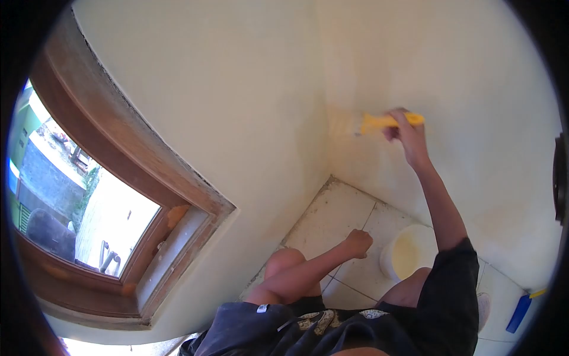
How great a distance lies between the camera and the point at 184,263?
33.2cm

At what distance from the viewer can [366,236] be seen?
1.420 feet

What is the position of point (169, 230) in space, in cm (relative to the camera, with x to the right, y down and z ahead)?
(-27.5, 11.8, 34.0)

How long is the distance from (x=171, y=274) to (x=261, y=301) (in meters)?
0.215

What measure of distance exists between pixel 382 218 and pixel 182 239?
2.482ft

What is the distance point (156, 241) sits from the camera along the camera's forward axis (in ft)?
1.026

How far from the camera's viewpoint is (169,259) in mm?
311

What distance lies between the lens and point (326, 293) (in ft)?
2.019

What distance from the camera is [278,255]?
41.5 centimetres

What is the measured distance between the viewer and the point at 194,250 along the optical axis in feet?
1.130

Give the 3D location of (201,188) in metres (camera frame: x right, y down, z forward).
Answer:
(-0.153, 0.016, 0.292)

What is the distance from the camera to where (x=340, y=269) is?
2.133 feet

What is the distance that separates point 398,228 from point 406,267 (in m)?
0.185

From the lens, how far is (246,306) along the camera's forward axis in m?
0.250

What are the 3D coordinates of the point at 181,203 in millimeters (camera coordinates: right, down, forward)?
(-230, 51, 337)
